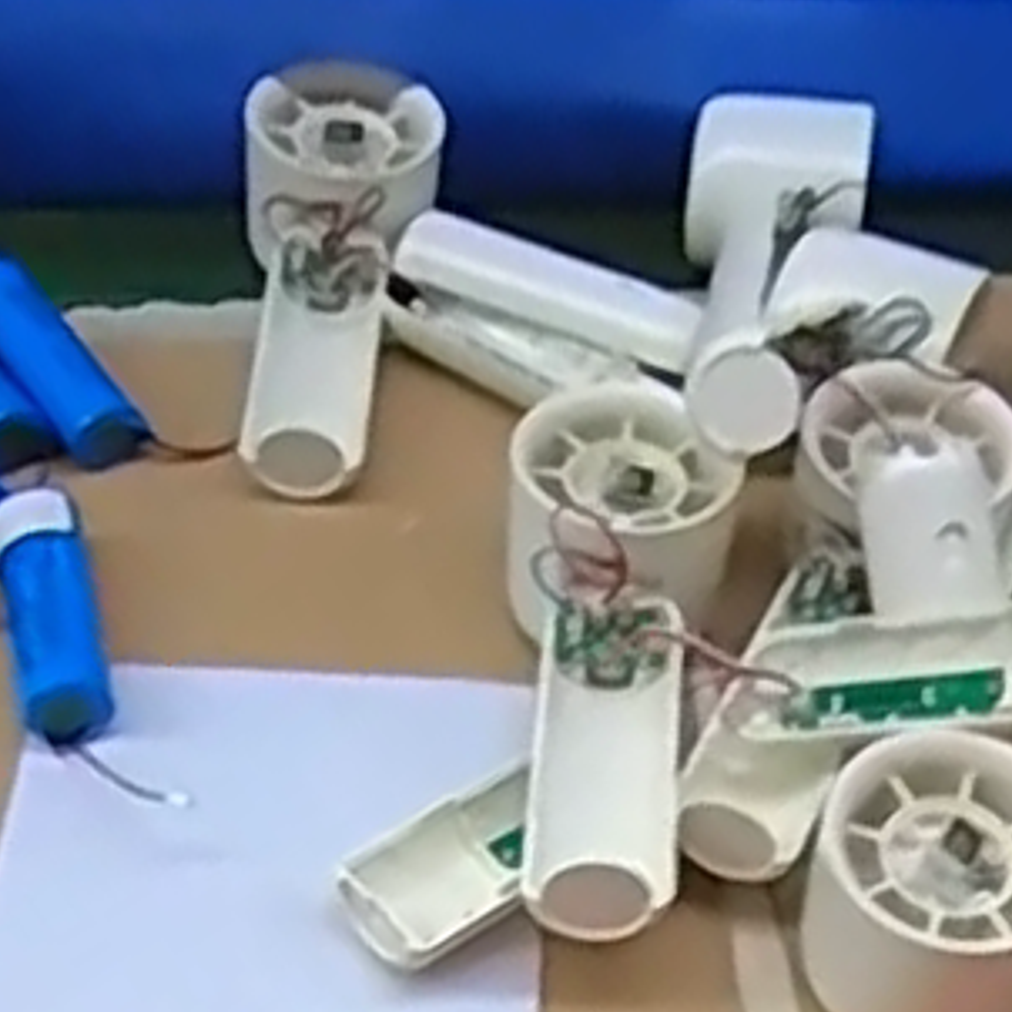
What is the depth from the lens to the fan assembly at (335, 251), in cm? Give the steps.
Edge pixels: (338, 61), (333, 500)
True size across the line of sight ≈ 12.8 cm
Size in the image = √((338 - 333)² + (500 - 61)²) = 439 px
Focal length ≈ 1970 px
Depth = focal length × true size / size in the image = 1970 × 12.8 / 439 = 57.4 cm
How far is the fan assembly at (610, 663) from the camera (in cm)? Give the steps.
Edge pixels: (625, 381), (625, 941)
True size across the line of sight ≈ 13.6 cm
Size in the image = 941 - 381 = 560 px
Depth = focal length × true size / size in the image = 1970 × 13.6 / 560 = 47.8 cm
